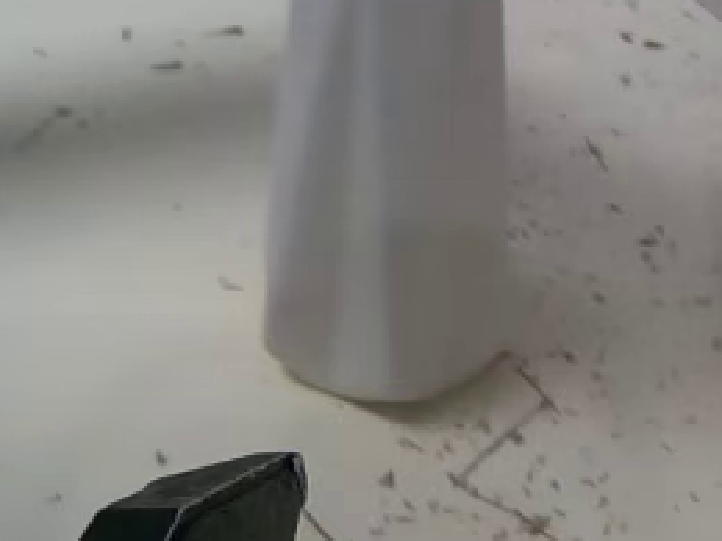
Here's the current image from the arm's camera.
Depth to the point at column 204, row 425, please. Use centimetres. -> 31.6 cm
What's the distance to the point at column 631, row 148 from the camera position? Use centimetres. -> 43.2 cm
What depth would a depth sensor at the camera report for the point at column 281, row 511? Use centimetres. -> 9.8 cm
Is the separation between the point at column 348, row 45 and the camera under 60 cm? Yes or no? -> Yes
